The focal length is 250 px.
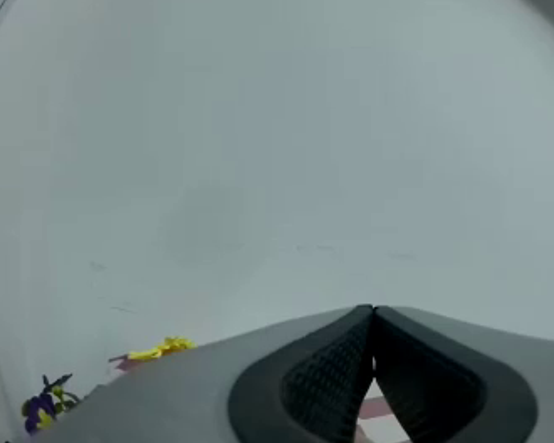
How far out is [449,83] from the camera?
0.66 meters

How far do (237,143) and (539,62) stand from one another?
61.09 inches

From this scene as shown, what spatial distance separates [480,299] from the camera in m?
0.65

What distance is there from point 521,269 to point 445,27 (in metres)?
1.04

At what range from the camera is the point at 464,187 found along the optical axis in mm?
656

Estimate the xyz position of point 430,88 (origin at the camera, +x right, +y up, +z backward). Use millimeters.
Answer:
(487, 451, -660)

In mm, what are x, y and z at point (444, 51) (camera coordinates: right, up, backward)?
(576, 641, -663)

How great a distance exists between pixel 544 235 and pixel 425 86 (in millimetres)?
821

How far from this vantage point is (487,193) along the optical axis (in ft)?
2.16

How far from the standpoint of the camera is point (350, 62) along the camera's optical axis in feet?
2.16

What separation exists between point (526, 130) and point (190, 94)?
126.2cm

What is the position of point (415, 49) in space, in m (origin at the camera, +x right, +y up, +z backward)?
(0.441, 0.606, -0.662)

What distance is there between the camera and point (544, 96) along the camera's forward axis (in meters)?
0.67

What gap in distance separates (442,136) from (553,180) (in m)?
0.69

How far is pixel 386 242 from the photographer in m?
0.65

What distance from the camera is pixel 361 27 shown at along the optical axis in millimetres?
659

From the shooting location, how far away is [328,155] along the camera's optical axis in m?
0.65

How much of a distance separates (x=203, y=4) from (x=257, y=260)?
2.526 ft
